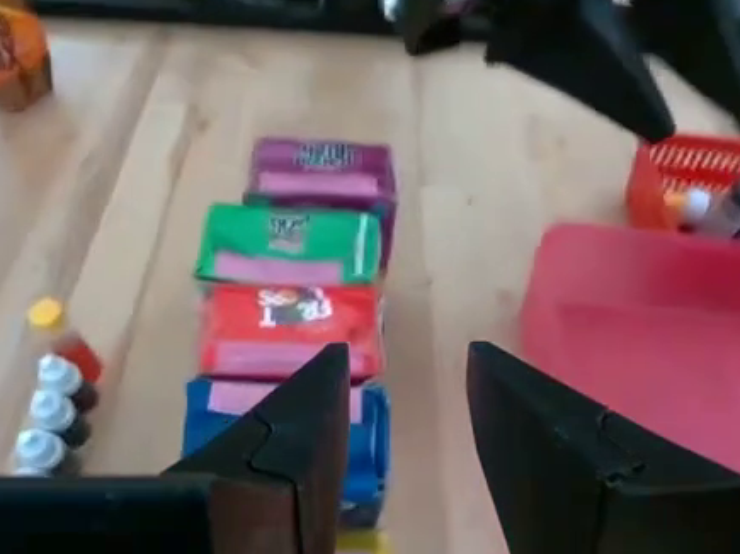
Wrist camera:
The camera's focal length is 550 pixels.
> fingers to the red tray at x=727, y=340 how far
348 mm
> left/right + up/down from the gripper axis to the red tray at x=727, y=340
236 mm to the right, 116 mm down
